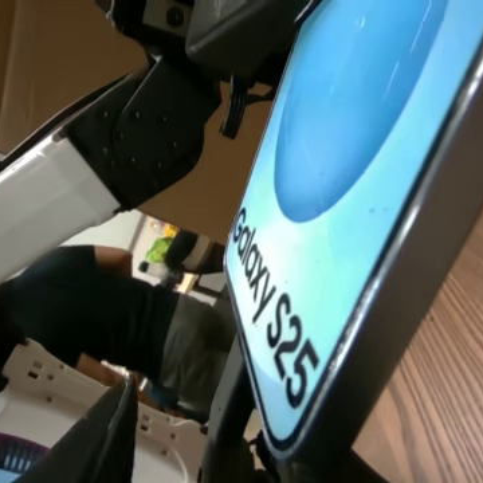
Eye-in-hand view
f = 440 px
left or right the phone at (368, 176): right
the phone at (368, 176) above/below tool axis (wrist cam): 5.6cm up
